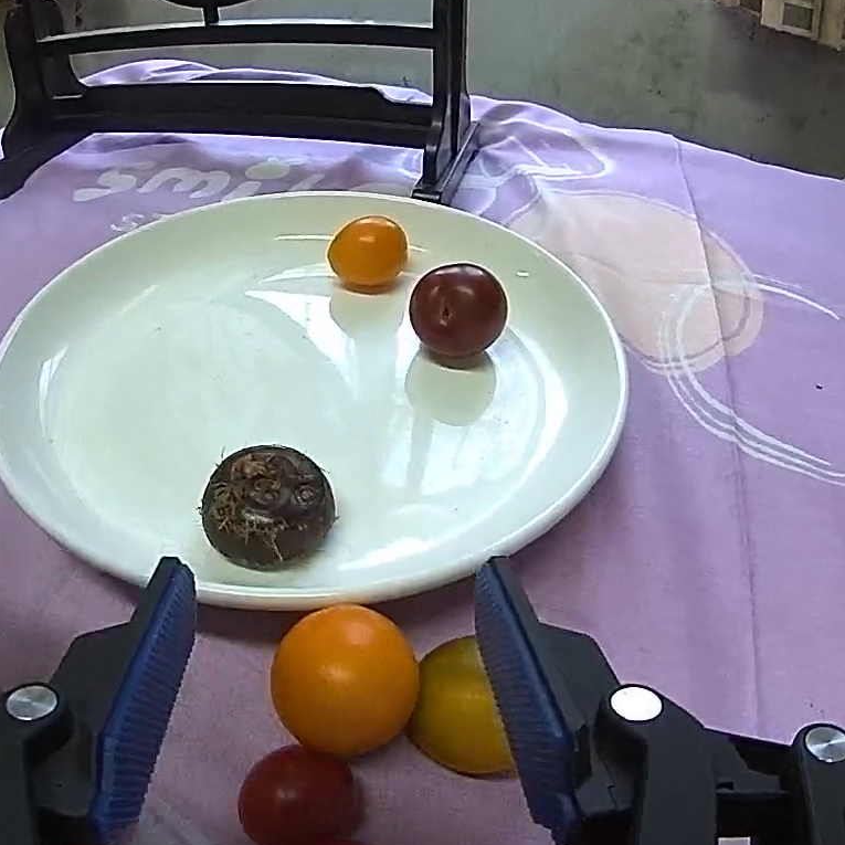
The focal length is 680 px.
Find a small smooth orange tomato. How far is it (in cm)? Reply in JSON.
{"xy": [366, 252], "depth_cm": 32.1}
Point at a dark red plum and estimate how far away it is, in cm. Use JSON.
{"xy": [457, 308], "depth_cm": 27.1}
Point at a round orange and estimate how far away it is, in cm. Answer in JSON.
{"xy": [345, 682], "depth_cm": 14.8}
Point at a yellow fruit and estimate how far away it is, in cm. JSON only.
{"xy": [462, 706], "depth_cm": 15.7}
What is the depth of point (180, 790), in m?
0.164
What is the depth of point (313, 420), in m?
0.270
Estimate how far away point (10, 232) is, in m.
0.411
